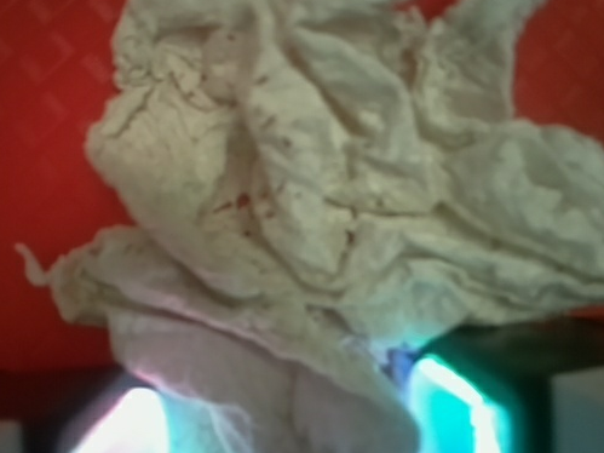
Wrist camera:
The camera is separated from the point at (49, 244) by 65mm.
Along the camera's viewing axis, the point at (177, 0) is 65mm out.
The z-distance from the camera to the point at (409, 155) is 64mm.
The point at (7, 317) has a depth from the camera of 63mm.
Looking through the camera, the point at (9, 164) is about 68mm away.
